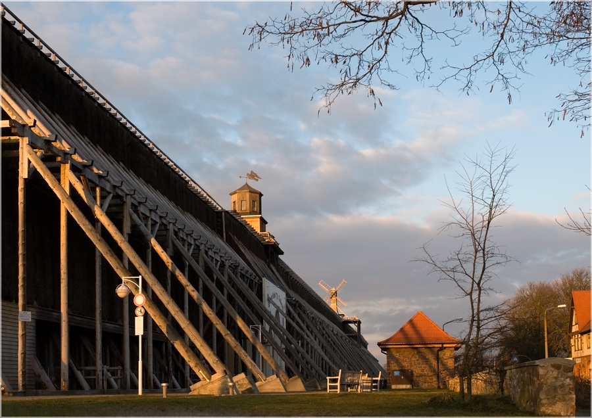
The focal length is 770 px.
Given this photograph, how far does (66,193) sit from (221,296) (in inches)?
289

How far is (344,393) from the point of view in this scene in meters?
20.8

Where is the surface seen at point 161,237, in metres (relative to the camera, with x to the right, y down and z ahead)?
(-4.93, 1.05, 28.25)

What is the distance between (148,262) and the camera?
2455 centimetres

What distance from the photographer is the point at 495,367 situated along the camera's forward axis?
1630 cm

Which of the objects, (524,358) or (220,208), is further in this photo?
(220,208)

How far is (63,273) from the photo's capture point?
19.2 meters

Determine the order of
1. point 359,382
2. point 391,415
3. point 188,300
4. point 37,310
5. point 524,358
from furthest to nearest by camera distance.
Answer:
point 524,358 → point 188,300 → point 359,382 → point 37,310 → point 391,415

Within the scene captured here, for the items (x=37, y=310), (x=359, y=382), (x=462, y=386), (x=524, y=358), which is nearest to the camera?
(x=462, y=386)

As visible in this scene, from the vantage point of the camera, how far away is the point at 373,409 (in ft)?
45.0

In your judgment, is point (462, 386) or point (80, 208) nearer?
point (462, 386)

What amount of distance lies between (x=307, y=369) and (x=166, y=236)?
736 cm

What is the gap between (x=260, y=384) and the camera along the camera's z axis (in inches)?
870

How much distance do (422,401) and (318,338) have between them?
90.9ft

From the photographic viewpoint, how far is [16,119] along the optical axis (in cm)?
2022

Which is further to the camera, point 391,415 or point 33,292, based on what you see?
point 33,292

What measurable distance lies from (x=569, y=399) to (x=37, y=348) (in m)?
14.2

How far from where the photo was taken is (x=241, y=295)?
131ft

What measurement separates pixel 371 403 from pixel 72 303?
35.7 ft

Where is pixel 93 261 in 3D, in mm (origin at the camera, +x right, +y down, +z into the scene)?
(-6459, 1670, 24609)

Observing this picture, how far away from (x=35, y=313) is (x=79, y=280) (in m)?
3.40

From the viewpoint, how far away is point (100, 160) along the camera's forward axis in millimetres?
27719

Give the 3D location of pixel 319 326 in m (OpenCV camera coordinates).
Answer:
(1.52, 7.66, 50.00)
